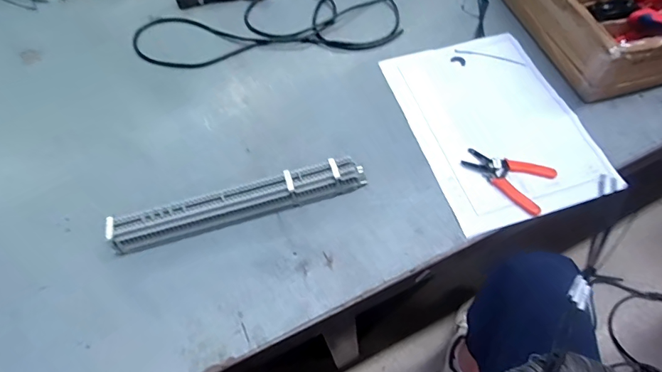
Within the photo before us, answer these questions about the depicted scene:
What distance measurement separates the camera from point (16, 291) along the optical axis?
674 mm

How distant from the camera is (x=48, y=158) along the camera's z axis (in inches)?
32.81

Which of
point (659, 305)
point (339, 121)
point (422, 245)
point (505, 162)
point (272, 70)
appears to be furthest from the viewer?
point (659, 305)

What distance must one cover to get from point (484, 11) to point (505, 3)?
56mm

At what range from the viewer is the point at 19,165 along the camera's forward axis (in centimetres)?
82.7

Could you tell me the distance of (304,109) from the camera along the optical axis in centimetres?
84.4

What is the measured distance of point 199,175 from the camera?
0.778 metres

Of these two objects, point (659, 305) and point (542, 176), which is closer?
point (542, 176)

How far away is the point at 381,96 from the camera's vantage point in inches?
33.18

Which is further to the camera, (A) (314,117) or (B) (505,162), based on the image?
(A) (314,117)

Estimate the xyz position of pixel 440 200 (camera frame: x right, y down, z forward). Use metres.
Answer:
(0.183, 0.025, 0.701)

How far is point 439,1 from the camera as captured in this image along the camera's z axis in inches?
39.95

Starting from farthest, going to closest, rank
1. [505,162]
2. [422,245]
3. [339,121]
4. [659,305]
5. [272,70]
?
[659,305], [272,70], [339,121], [505,162], [422,245]

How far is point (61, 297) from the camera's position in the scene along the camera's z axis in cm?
66.2

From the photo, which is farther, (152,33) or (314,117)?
(152,33)

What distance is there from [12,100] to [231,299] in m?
0.649

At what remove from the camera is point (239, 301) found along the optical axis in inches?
24.61

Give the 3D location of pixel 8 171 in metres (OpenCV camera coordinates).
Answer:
(-0.547, -0.022, 0.819)

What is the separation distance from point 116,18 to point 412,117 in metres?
0.702

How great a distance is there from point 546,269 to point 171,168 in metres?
0.638

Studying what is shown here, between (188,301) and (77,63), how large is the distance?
0.623m

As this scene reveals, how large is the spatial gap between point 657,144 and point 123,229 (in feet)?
2.979

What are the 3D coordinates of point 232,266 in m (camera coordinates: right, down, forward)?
(-0.141, 0.119, 0.654)
